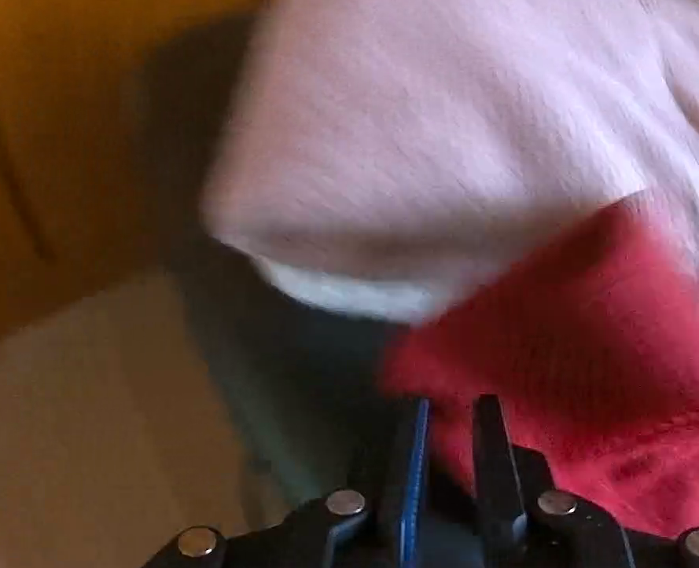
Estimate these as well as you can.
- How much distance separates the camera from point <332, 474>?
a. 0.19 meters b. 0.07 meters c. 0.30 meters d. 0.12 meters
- a
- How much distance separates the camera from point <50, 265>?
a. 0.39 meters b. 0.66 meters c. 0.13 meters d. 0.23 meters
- b
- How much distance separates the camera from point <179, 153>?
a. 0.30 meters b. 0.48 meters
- a
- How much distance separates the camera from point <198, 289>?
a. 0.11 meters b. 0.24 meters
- b
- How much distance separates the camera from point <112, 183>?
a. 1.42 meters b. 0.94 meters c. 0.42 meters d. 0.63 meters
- d
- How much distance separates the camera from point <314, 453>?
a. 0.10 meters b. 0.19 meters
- b
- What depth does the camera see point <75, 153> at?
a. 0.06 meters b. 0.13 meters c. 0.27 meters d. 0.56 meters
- d
